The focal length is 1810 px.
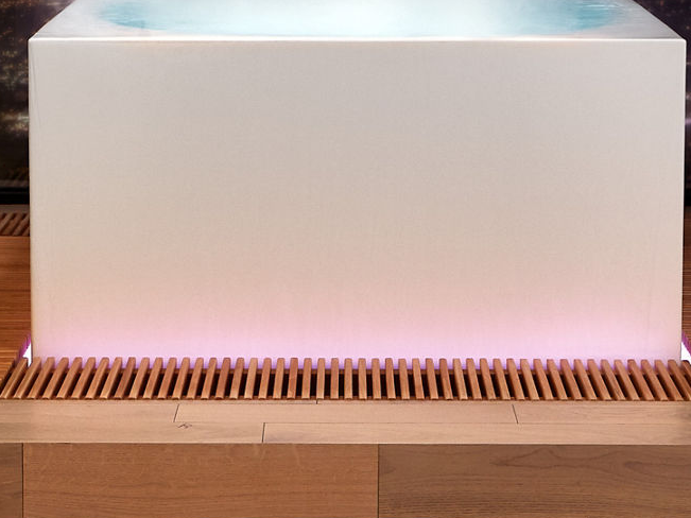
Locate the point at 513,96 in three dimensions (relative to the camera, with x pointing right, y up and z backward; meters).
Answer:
(0.27, 0.26, -2.86)

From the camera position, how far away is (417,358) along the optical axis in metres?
2.98

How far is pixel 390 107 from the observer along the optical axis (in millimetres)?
2864

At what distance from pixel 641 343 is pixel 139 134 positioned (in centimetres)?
89

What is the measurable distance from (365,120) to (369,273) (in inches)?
10.1

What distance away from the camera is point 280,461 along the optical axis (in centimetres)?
260

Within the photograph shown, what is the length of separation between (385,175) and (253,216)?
22 centimetres

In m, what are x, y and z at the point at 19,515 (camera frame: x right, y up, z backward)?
(-0.46, -0.36, -2.61)

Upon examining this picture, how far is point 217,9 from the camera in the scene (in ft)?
11.7

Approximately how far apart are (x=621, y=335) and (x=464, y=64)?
0.52 m

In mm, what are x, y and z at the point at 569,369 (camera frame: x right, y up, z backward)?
(365, -180, -2959)

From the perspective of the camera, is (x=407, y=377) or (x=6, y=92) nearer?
(x=407, y=377)

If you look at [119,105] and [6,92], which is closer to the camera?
[119,105]

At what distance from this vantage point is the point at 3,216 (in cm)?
410

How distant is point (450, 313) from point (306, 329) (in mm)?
237

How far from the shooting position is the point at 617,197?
291 cm

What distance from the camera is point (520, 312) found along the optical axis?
2.96 metres

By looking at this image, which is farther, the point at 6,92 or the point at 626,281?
the point at 6,92

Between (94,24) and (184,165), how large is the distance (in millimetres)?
334

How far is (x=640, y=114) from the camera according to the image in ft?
9.42

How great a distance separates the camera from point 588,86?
113 inches
